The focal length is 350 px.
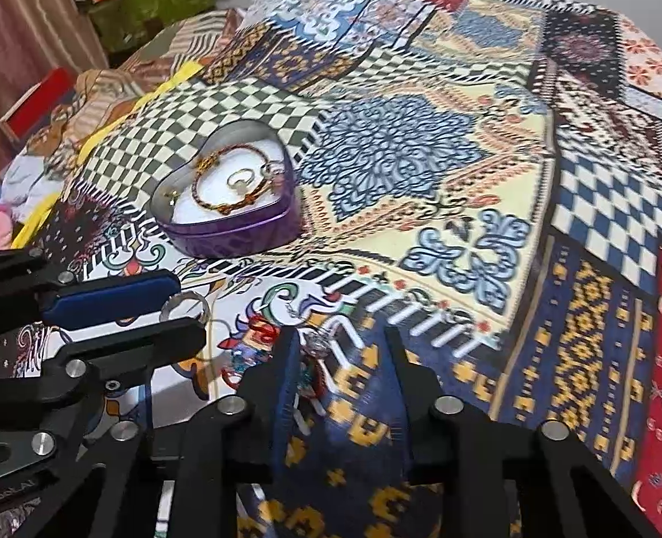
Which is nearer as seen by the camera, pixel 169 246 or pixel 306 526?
pixel 306 526

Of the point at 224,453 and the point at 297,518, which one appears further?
the point at 297,518

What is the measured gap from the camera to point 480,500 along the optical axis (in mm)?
50

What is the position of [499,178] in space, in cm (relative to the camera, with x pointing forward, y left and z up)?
(17.2, -9.1, 4.8)

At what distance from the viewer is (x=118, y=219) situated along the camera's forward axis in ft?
0.783

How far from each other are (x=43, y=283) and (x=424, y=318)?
15.3 centimetres

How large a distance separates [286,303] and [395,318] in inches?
1.84

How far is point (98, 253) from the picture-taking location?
0.218 metres

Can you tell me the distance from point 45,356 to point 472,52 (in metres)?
0.553

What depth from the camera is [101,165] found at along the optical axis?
29.3 cm

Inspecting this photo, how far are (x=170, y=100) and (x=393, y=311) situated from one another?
322 mm

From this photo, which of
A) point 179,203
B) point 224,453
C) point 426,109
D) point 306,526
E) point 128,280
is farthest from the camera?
point 426,109

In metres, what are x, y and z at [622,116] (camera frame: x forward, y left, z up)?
(0.303, -0.370, 0.187)

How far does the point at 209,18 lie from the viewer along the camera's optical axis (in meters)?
0.773

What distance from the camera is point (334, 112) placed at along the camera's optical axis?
0.255 m

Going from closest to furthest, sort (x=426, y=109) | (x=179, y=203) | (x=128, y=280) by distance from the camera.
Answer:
(x=128, y=280), (x=179, y=203), (x=426, y=109)

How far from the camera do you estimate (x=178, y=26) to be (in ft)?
2.745

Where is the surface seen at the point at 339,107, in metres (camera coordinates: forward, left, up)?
(0.262, -0.006, 0.128)

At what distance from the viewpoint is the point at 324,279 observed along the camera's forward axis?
15.6cm

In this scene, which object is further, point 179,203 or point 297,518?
point 179,203

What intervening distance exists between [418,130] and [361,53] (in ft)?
0.757

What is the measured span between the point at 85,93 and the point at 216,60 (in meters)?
0.581
